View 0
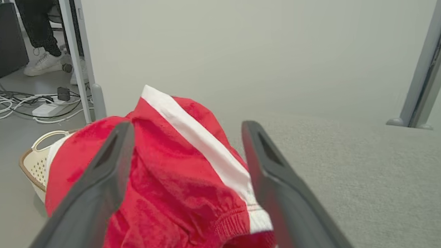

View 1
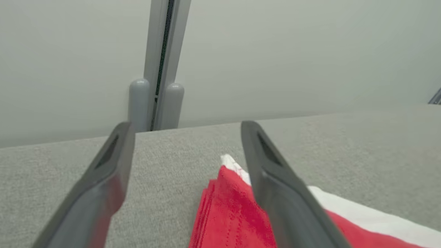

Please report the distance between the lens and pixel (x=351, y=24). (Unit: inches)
24.5 inches

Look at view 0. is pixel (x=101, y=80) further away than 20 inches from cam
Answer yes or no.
Yes

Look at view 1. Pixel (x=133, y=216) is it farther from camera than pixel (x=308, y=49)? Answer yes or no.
No

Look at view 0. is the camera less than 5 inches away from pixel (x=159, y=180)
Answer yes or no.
No

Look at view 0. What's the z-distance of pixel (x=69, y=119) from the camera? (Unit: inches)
49.2 inches

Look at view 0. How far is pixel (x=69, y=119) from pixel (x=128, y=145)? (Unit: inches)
53.1 inches

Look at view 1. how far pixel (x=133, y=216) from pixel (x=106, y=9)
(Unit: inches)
14.0 inches

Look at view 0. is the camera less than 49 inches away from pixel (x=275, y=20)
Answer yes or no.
Yes

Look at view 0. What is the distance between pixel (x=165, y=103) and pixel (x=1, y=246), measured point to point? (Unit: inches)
29.0 inches

